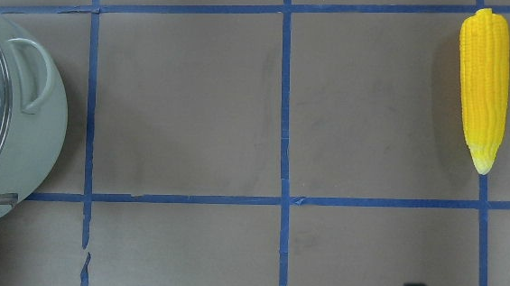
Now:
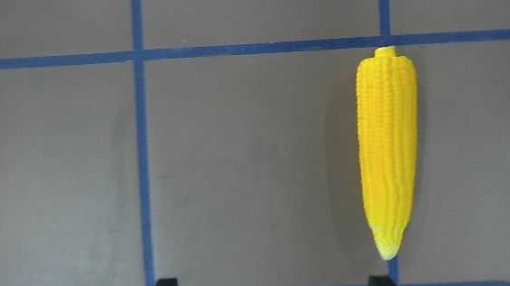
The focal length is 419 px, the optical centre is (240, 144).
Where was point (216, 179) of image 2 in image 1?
[343, 107]
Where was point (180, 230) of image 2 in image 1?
[312, 147]
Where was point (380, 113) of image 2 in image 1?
[483, 54]
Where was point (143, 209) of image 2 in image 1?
[284, 129]
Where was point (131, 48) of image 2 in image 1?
[282, 2]
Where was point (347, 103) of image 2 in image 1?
[449, 54]
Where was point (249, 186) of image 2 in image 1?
[369, 114]
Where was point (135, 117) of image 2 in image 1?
[282, 56]
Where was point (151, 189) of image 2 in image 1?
[291, 112]
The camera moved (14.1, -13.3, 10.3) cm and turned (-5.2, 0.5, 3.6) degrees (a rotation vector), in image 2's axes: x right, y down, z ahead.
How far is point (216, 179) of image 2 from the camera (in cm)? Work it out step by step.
In image 1: (343, 107)
Lens distortion: small
Without the rotation = (343, 107) rotated by (5.2, -0.5, -3.6) degrees = (337, 62)
Shift in x = 337 - 216 = 121 px
Pixels from centre = 337 - 240 = 97 px
Depth = (focal length * move right - pixels from centre * move ahead) / shift = (419 * 14.1 - 97 * 10.3) / 121 = (5907.9 - 999.1) / 121 = 4908.8 / 121 = 40.6 cm
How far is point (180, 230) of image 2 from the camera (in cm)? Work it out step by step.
In image 1: (312, 147)
Lens distortion: small
Without the rotation = (312, 147) rotated by (5.2, -0.5, -3.6) degrees = (307, 105)
Shift in x = 307 - 180 = 127 px
Pixels from centre = 307 - 240 = 67 px
Depth = (focal length * move right - pixels from centre * move ahead) / shift = (419 * 14.1 - 67 * 10.3) / 127 = (5907.9 - 690.1) / 127 = 5217.8 / 127 = 41.1 cm
